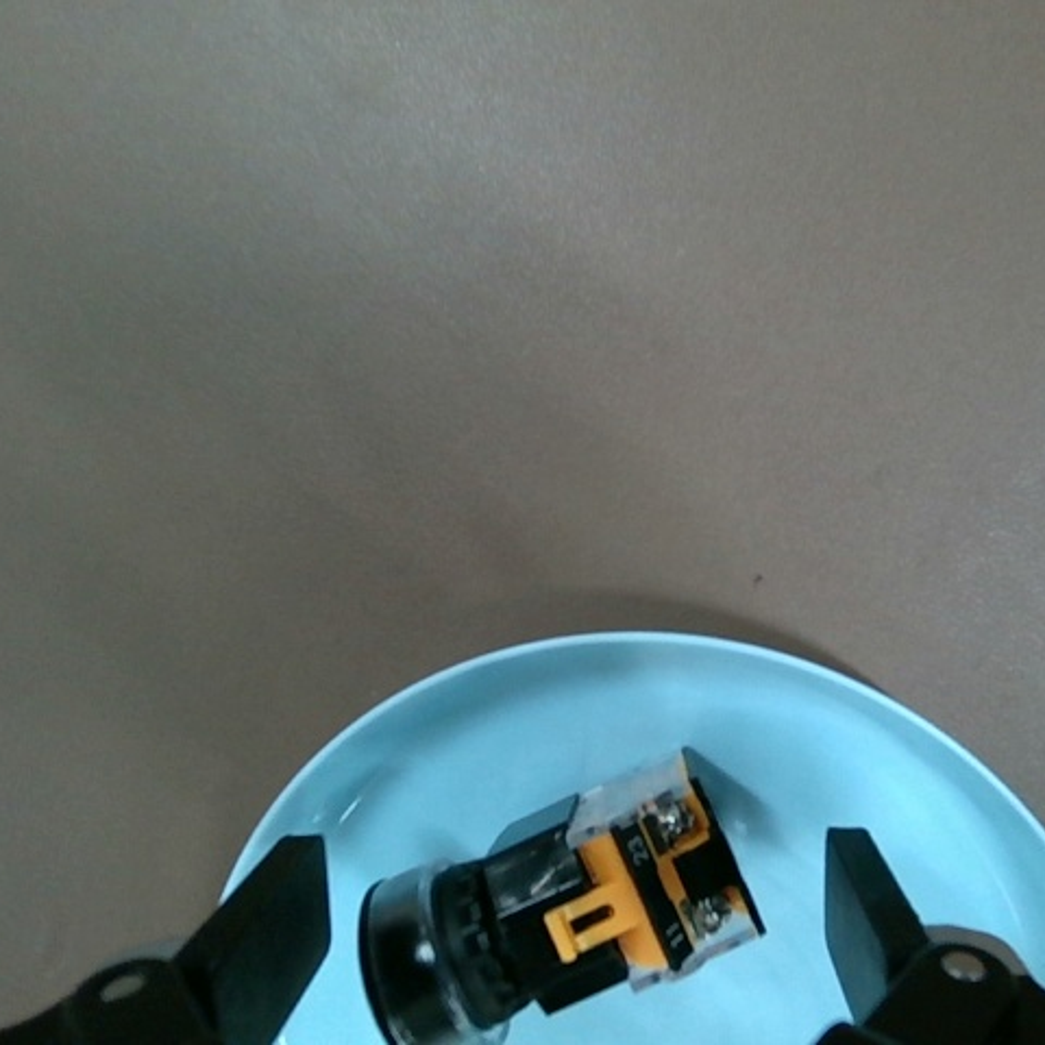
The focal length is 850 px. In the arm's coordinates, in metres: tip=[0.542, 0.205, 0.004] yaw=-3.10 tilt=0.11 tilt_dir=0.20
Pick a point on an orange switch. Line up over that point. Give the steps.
Orange switch: at (584, 913)
Spot straight below the gripper: (580, 850)
Error right in the picture ≈ 0.005 m
Error up in the picture ≈ 0.000 m
Picture right, in the arm's axes = (cos(yaw), sin(yaw)) = (cos(-3.10), sin(-3.10)) = (-0.999, -0.042)
Picture up, in the arm's axes = (-sin(yaw), cos(yaw)) = (0.042, -0.999)
Move = error right * picture right + error up * picture up = 0.005 * (-0.999, -0.042) + 0.000 * (0.042, -0.999) = (-0.005, 0.000) m
New position = tip + move = (0.542, 0.205) + (-0.005, 0.000) = (0.537, 0.205) m
Distance to move = sqrt((-0.005)^2 + 0.000^2) = 0.005 m
Lined up to begin with (within 0.02 m)? 0.005 < 0.02, so yes
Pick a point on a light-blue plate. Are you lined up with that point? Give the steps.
Light-blue plate: at (956, 806)
Spot straight below the gripper: (580, 850)
Error right in the picture ≈ 0.073 m
Error up in the picture ≈ 0.007 m
Picture right, in the arm's axes = (cos(yaw), sin(yaw)) = (cos(-3.10), sin(-3.10)) = (-0.999, -0.042)
Picture up, in the arm's axes = (-sin(yaw), cos(yaw)) = (0.042, -0.999)
Move = error right * picture right + error up * picture up = 0.073 * (-0.999, -0.042) + 0.007 * (0.042, -0.999) = (-0.073, -0.010) m
New position = tip + move = (0.542, 0.205) + (-0.073, -0.010) = (0.469, 0.195) m
Distance to move = sqrt((-0.073)^2 + (-0.010)^2) = 0.074 m
Lined up (within 0.02 m)? 0.074 >= 0.02, so no
